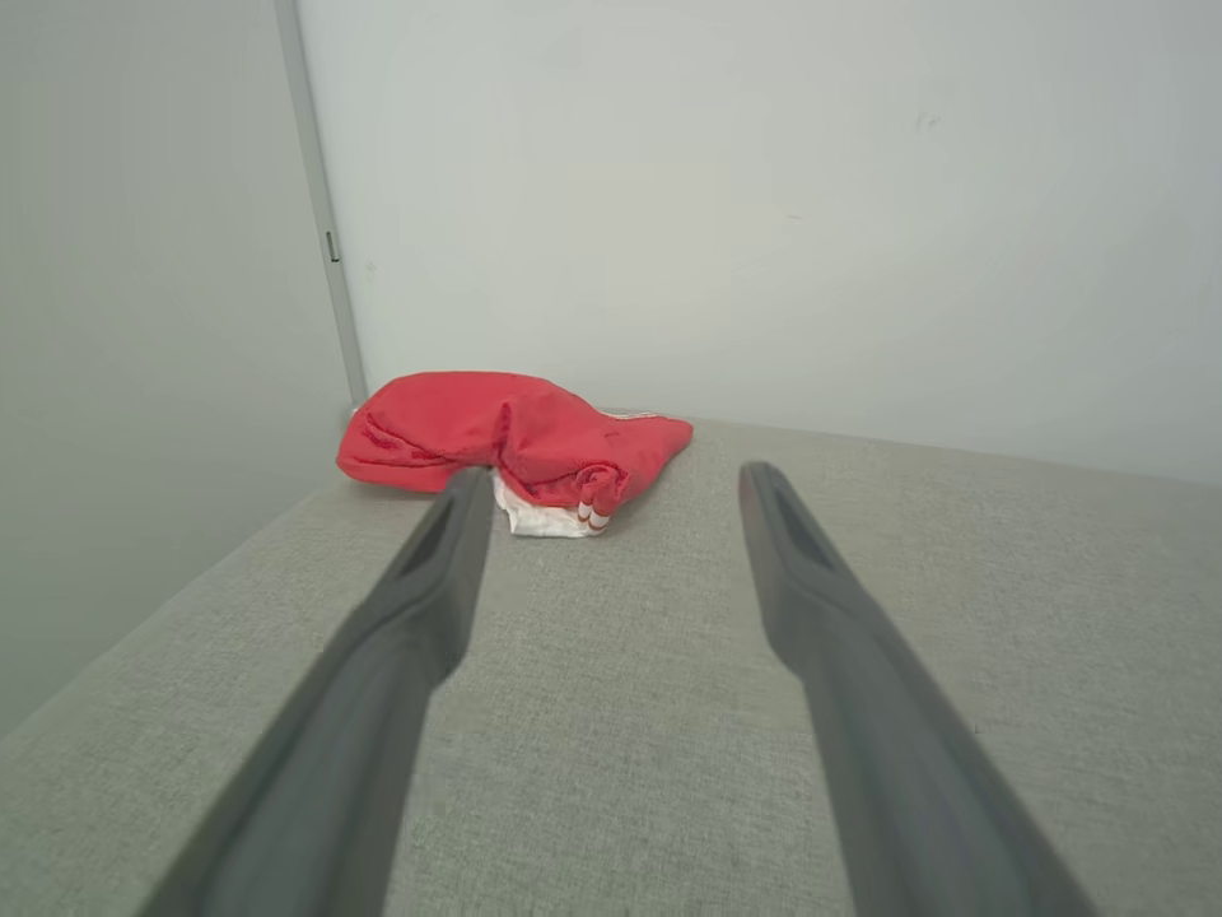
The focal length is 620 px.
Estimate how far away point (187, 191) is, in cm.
58.3
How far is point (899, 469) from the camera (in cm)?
46.0
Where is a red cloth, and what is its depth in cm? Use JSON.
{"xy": [442, 422], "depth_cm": 42.2}
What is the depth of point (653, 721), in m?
0.26
